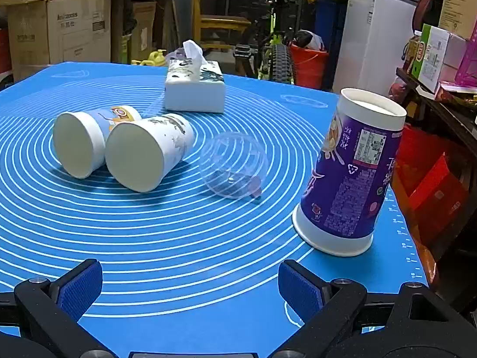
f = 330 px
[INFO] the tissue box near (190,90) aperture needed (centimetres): 8.6
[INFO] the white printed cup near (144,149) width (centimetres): 6.1
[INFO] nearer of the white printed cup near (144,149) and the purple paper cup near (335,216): purple paper cup
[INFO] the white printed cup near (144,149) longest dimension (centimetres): 8.8
